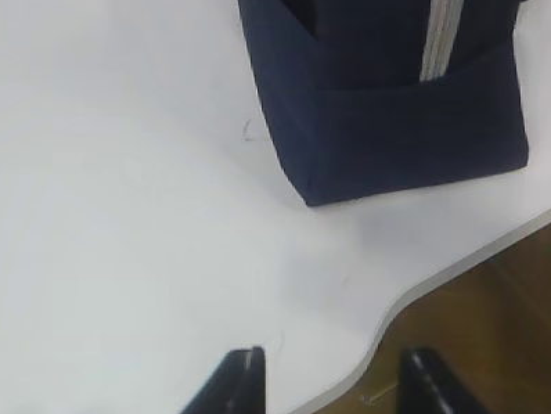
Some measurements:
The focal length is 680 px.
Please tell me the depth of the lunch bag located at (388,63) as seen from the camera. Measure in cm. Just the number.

31.0

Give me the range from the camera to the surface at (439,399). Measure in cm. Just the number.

9.5

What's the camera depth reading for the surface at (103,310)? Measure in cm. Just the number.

38.2

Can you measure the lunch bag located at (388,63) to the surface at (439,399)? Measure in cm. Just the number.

23.6

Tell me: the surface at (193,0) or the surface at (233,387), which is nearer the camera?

surface at (233,387)

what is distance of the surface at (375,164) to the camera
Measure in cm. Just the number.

36.9

